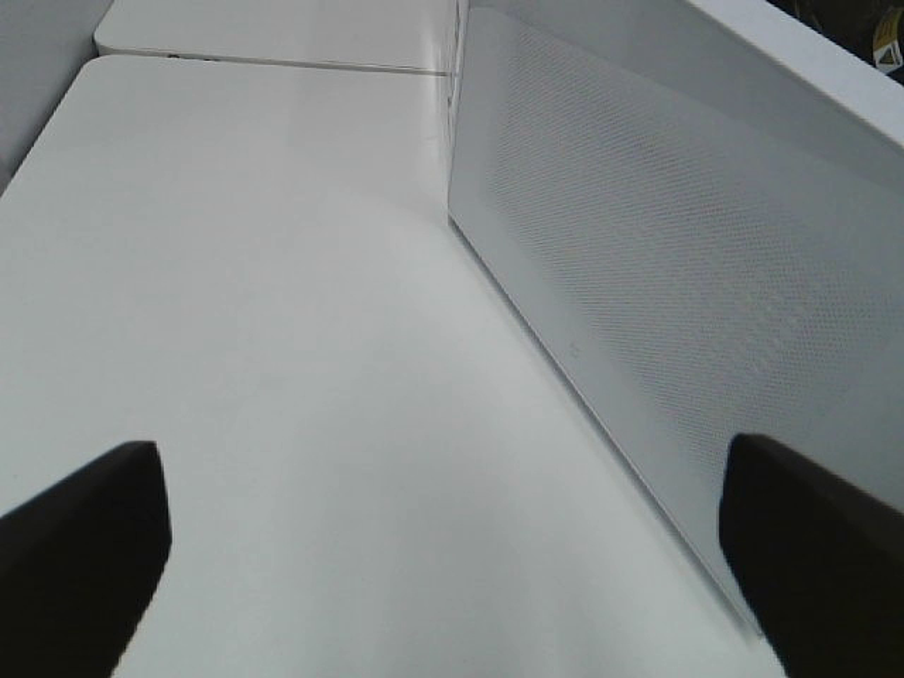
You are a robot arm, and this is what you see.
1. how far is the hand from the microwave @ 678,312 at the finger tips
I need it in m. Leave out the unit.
0.228
